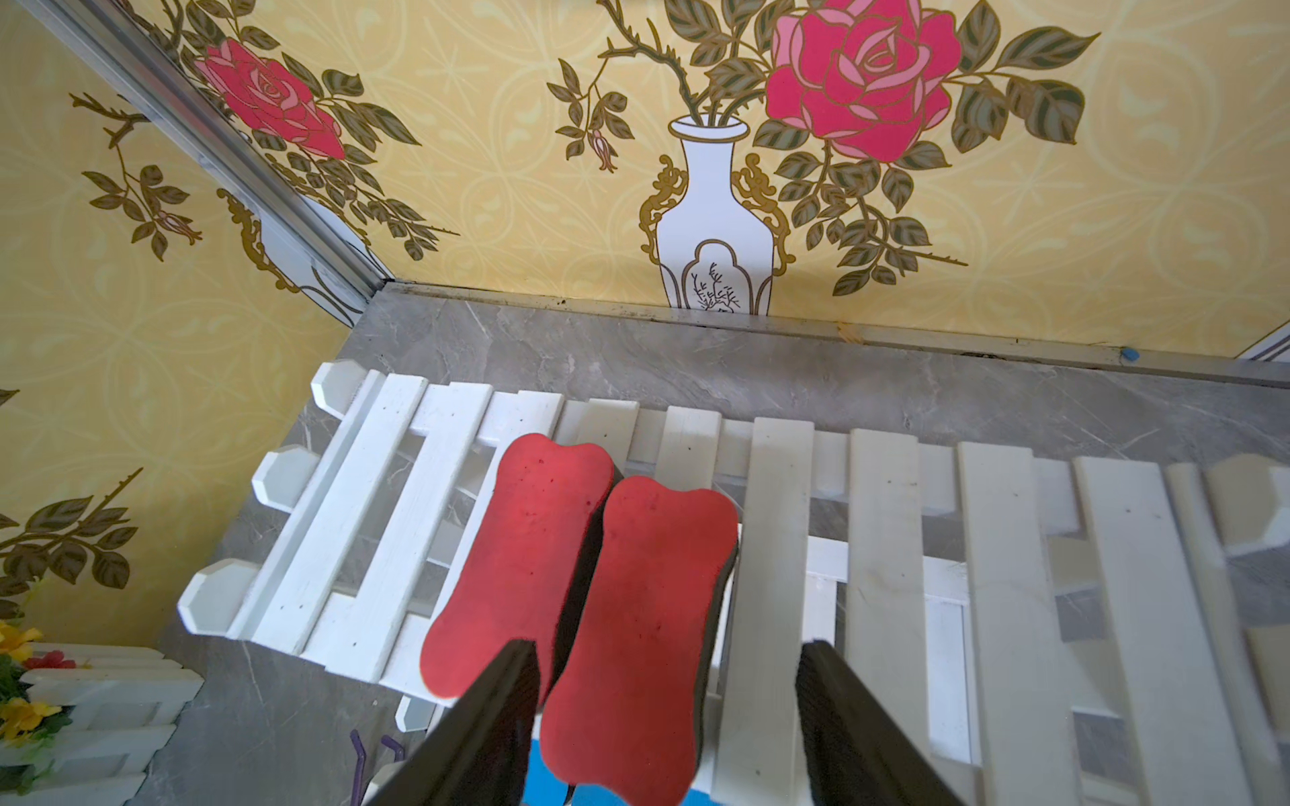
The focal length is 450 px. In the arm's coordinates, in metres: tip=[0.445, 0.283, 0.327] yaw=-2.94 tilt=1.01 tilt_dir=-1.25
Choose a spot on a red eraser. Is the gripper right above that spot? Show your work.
Red eraser: pixel (625, 703)
Where the gripper would land: (670, 668)
Gap right in the image ≈ -0.011 m
Gap up in the image ≈ -0.007 m
Image right, in the arm's axes = (cos(yaw), sin(yaw)) = (cos(-2.94), sin(-2.94)) = (-0.980, -0.200)
Image up, in the arm's axes = (-sin(yaw), cos(yaw)) = (0.200, -0.980)
Move = gap right · image right + gap up · image up = -0.011 · (-0.980, -0.200) + (-0.007) · (0.200, -0.980) = (0.009, 0.009) m
New position = tip + move = (0.445, 0.283) + (0.009, 0.009) = (0.454, 0.292) m
Length of the move = √(0.009² + 0.009²) = 0.013 m
Lined up (within 0.02 m)? 0.013 < 0.02, so yes
